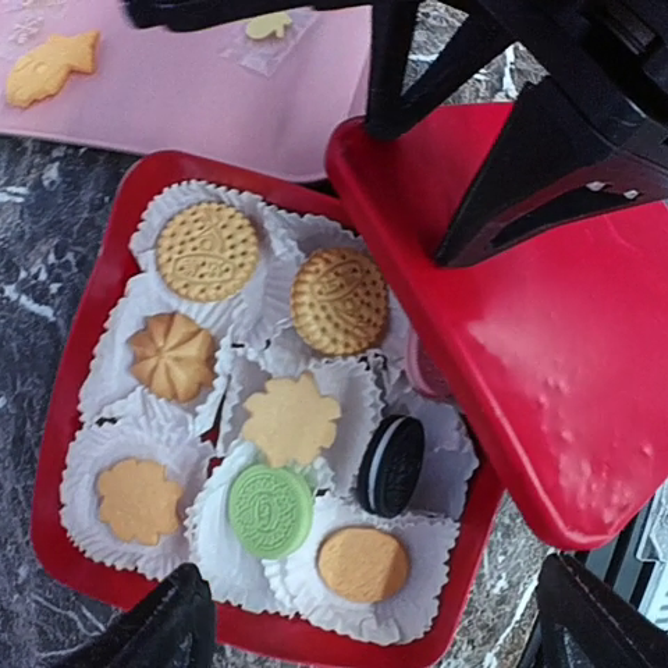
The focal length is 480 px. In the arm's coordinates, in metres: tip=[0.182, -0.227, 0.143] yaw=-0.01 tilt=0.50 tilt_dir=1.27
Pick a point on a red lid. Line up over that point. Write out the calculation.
Red lid: at (587, 348)
Going straight down, the gripper lands at: (336, 475)
Error right in the image ≈ 0.086 m
Error up in the image ≈ 0.053 m
Image right, in the arm's axes = (cos(yaw), sin(yaw)) = (cos(-0.01), sin(-0.01)) = (1.000, -0.010)
Image up, in the arm's axes = (-sin(yaw), cos(yaw)) = (0.010, 1.000)
Move = error right · image right + error up · image up = 0.086 · (1.000, -0.010) + 0.053 · (0.010, 1.000) = (0.087, 0.052) m
New position = tip + move = (0.182, -0.227) + (0.087, 0.052) = (0.269, -0.175) m
Length of the move = √(0.087² + 0.052²) = 0.101 m
Lined up to begin with (within 0.02 m)? 0.101 ≥ 0.02, so no
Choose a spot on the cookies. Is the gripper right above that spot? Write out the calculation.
Cookies: at (337, 301)
Going straight down, the gripper lands at: (336, 475)
Error right in the image ≈ 0.001 m
Error up in the image ≈ 0.076 m
Image right, in the arm's axes = (cos(yaw), sin(yaw)) = (cos(-0.01), sin(-0.01)) = (1.000, -0.010)
Image up, in the arm's axes = (-sin(yaw), cos(yaw)) = (0.010, 1.000)
Move = error right · image right + error up · image up = 0.001 · (1.000, -0.010) + 0.076 · (0.010, 1.000) = (0.002, 0.076) m
New position = tip + move = (0.182, -0.227) + (0.002, 0.076) = (0.184, -0.151) m
Length of the move = √(0.002² + 0.076²) = 0.076 m
Lined up (within 0.02 m)? 0.076 ≥ 0.02, so no
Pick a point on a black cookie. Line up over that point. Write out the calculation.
Black cookie: at (390, 464)
Going straight down, the gripper lands at: (336, 475)
Error right in the image ≈ 0.020 m
Error up in the image ≈ 0.009 m
Image right, in the arm's axes = (cos(yaw), sin(yaw)) = (cos(-0.01), sin(-0.01)) = (1.000, -0.010)
Image up, in the arm's axes = (-sin(yaw), cos(yaw)) = (0.010, 1.000)
Move = error right · image right + error up · image up = 0.020 · (1.000, -0.010) + 0.009 · (0.010, 1.000) = (0.020, 0.009) m
New position = tip + move = (0.182, -0.227) + (0.020, 0.009) = (0.202, -0.218) m
Length of the move = √(0.020² + 0.009²) = 0.022 m
Lined up to begin with (within 0.02 m)? 0.022 ≥ 0.02, so no
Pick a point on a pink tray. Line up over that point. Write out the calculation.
Pink tray: at (183, 98)
Going straight down, the gripper lands at: (336, 475)
Error right in the image ≈ -0.080 m
Error up in the image ≈ 0.189 m
Image right, in the arm's axes = (cos(yaw), sin(yaw)) = (cos(-0.01), sin(-0.01)) = (1.000, -0.010)
Image up, in the arm's axes = (-sin(yaw), cos(yaw)) = (0.010, 1.000)
Move = error right · image right + error up · image up = -0.080 · (1.000, -0.010) + 0.189 · (0.010, 1.000) = (-0.078, 0.190) m
New position = tip + move = (0.182, -0.227) + (-0.078, 0.190) = (0.104, -0.037) m
Length of the move = √((-0.078)² + 0.190²) = 0.205 m
Lined up to begin with (within 0.02 m)? 0.205 ≥ 0.02, so no
